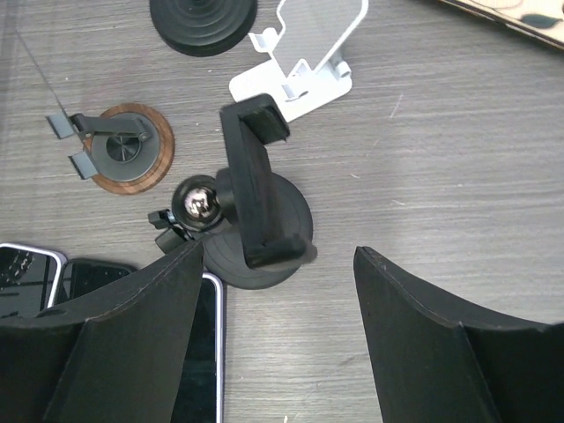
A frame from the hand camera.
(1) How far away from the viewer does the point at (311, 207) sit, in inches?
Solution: That's 12.8 in.
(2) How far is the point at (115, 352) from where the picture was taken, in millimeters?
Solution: Roughly 74 mm.
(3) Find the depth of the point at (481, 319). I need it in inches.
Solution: That's 2.7 in.
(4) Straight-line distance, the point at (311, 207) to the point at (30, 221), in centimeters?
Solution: Roughly 28.1 cm in a straight line.
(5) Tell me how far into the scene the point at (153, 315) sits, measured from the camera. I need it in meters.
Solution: The point at (153, 315) sits about 0.095 m away.
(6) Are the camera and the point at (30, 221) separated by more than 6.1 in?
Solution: yes
